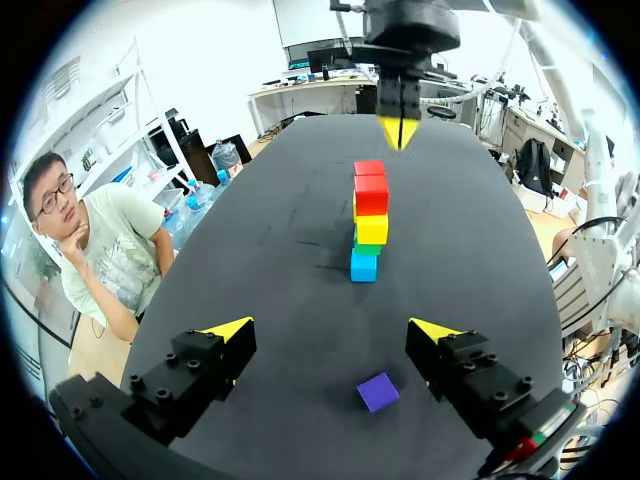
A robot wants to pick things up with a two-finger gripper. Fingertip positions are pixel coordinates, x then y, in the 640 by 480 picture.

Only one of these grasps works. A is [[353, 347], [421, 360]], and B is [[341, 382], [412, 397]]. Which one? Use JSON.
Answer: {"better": "B", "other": "misses"}

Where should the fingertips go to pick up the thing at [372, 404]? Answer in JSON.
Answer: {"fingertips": [[353, 404], [399, 379]]}

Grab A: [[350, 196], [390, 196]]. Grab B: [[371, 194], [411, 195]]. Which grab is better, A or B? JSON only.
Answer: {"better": "A", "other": "finger_hits_object"}

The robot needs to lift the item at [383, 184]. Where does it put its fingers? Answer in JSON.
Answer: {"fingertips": [[345, 205], [396, 206]]}

